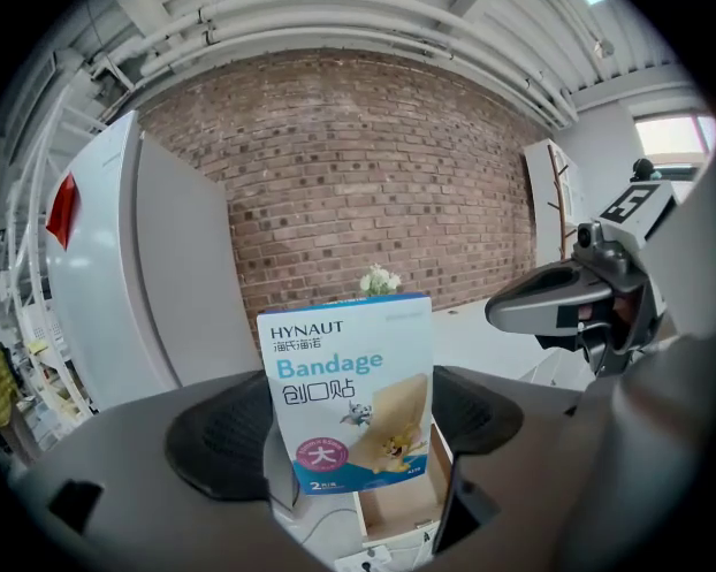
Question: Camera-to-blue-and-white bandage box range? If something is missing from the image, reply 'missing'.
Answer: 0.074m.

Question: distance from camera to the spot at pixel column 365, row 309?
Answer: 0.076m.

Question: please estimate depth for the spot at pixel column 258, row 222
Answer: 0.724m.

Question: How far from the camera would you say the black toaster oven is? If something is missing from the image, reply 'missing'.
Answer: missing

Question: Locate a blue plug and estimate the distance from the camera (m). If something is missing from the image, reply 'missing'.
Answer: missing

